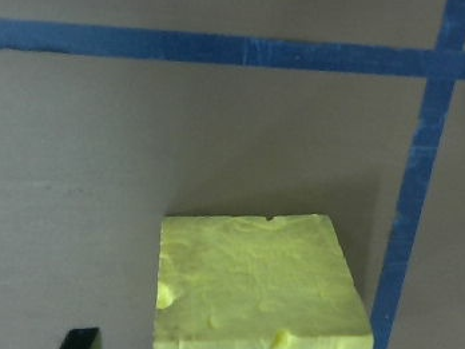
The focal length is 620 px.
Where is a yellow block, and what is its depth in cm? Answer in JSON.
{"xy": [261, 322], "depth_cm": 16.7}
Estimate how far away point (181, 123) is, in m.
0.206
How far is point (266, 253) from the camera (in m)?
0.198
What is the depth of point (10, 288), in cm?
22.9
